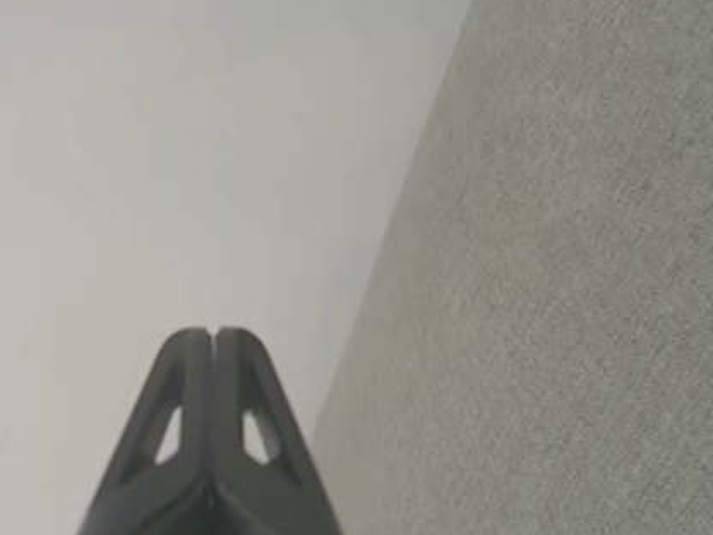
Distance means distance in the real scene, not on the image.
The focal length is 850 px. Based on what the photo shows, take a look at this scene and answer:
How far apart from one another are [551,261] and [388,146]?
0.37 metres

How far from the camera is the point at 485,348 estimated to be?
30.9 cm

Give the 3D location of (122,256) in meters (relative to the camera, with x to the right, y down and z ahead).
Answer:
(-0.179, -0.007, 0.633)

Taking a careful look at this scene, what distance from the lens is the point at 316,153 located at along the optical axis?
628 millimetres

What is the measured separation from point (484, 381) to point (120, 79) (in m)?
0.37

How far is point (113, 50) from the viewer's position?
1.818 feet

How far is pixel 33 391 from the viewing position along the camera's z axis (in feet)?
2.10

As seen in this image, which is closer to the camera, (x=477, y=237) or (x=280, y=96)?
(x=477, y=237)

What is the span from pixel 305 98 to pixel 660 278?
0.41 metres

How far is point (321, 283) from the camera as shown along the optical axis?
0.67 m

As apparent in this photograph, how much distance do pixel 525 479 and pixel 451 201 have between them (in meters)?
0.12

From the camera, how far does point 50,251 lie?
61.7cm

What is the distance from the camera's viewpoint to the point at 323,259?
2.174 ft

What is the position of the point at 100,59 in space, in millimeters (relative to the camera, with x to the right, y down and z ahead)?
(-174, -143, 554)

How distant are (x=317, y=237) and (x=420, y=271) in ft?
0.92

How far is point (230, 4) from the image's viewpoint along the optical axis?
558mm

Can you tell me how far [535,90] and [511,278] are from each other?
6.5 centimetres

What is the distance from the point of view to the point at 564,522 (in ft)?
0.83

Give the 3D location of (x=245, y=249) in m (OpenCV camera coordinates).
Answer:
(-0.085, -0.013, 0.646)
